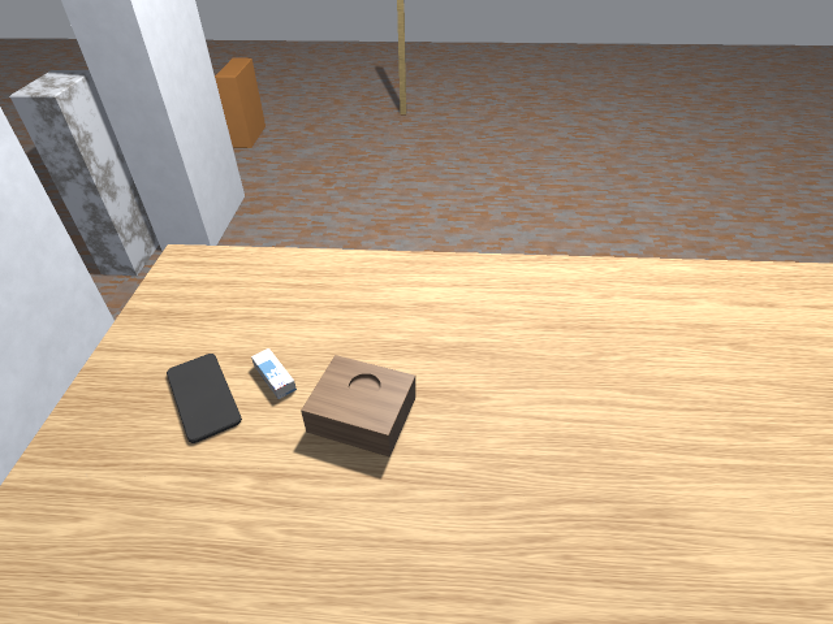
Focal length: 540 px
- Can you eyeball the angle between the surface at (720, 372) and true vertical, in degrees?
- 90°.
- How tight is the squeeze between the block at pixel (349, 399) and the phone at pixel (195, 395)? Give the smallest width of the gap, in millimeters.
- 95 mm.
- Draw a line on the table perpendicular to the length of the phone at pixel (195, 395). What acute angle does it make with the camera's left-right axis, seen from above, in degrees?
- 30°.
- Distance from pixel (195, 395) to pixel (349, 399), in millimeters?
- 236 mm.
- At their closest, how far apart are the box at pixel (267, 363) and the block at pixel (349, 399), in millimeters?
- 48 mm.
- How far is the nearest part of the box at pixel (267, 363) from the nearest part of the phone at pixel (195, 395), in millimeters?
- 45 mm.
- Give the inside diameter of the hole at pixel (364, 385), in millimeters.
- 44 mm.
